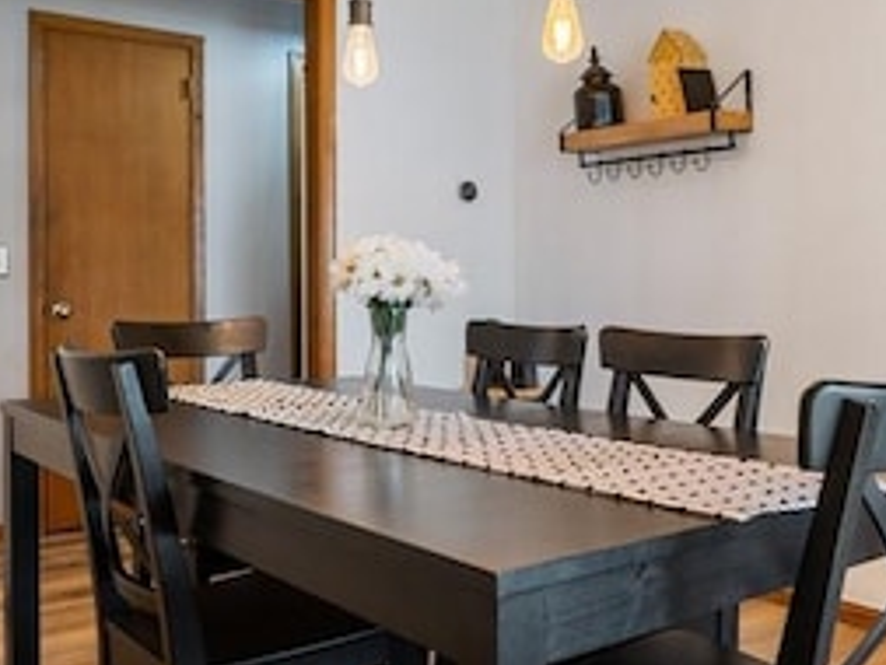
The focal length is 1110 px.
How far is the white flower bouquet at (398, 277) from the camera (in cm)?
205.1
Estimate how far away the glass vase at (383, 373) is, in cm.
217.0
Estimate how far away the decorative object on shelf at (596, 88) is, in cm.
402.7
